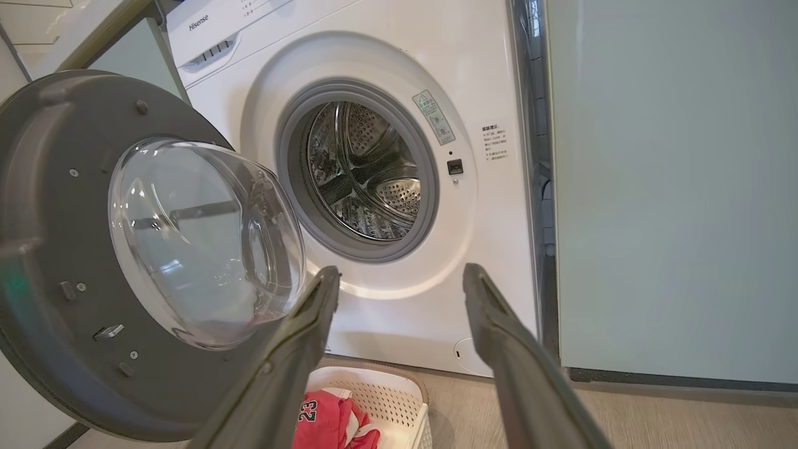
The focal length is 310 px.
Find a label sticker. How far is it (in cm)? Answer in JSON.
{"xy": [425, 103], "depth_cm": 44.4}
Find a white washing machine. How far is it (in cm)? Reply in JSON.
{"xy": [361, 92], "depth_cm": 46.9}
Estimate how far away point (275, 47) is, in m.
0.477
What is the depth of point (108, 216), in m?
0.302
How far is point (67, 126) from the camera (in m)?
0.274
